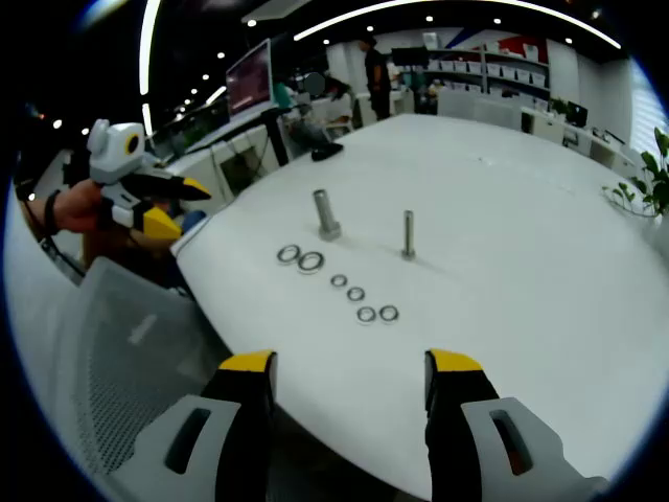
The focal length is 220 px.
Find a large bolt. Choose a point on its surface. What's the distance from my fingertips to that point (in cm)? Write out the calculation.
Where the fingertips would meet: at (348, 356), depth ≈ 12.5 cm
Large bolt: at (330, 229), depth ≈ 30.4 cm
Forward = object depth - fingertip depth = 30.4 - 12.5 = 17.9 cm
Right of the fingertips ≈ -1.9 cm
Down from the fingertips ≈ -9.8 cm
Total distance = sqrt(forward^2 + right^2 + down^2) = sqrt(17.9^2 + (-1.9)^2 + (-9.8)^2) = 20.5 cm
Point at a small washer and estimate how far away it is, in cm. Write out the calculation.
Position in the image: (307, 269)
Opposite edges: (299, 268), (323, 256)
Apparent size = sqrt((323 - 299)^2 + (268 - 256)^2) = 27 px
Real size ≈ 3.4 cm
Distance = focal length * real size / apparent size = 220 * 3.4 / 27 = 27.7 cm
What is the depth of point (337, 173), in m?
0.439
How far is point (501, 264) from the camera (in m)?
0.210
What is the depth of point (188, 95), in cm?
292.4
